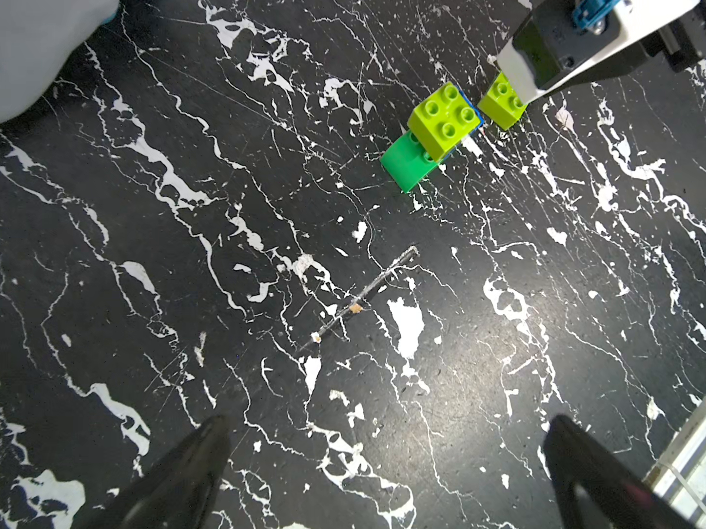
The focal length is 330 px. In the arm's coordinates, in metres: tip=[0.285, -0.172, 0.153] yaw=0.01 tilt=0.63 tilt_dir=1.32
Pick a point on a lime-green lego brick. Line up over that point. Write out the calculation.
Lime-green lego brick: at (444, 119)
Spot straight below the gripper: (354, 354)
Error right in the picture ≈ 0.049 m
Error up in the picture ≈ 0.140 m
Picture right, in the arm's axes = (cos(yaw), sin(yaw)) = (cos(0.01), sin(0.01)) = (1.000, 0.010)
Picture up, in the arm's axes = (-sin(yaw), cos(yaw)) = (-0.010, 1.000)
Move = error right × picture right + error up × picture up = 0.049 × (1.000, 0.010) + 0.140 × (-0.010, 1.000) = (0.048, 0.140) m
New position = tip + move = (0.285, -0.172) + (0.048, 0.140) = (0.333, -0.032) m
Distance to move = √(0.048² + 0.140²) = 0.148 m
Lined up already (within 0.02 m)? 0.148 ≥ 0.02, so no
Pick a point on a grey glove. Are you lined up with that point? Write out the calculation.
Grey glove: at (15, 15)
Spot straight below the gripper: (354, 354)
Error right in the picture ≈ -0.203 m
Error up in the picture ≈ 0.192 m
Picture right, in the arm's axes = (cos(yaw), sin(yaw)) = (cos(0.01), sin(0.01)) = (1.000, 0.010)
Picture up, in the arm's axes = (-sin(yaw), cos(yaw)) = (-0.010, 1.000)
Move = error right × picture right + error up × picture up = -0.203 × (1.000, 0.010) + 0.192 × (-0.010, 1.000) = (-0.205, 0.190) m
New position = tip + move = (0.285, -0.172) + (-0.205, 0.190) = (0.080, 0.018) m
Distance to move = √((-0.205)² + 0.190²) = 0.280 m
Lined up (within 0.02 m)? 0.280 ≥ 0.02, so no
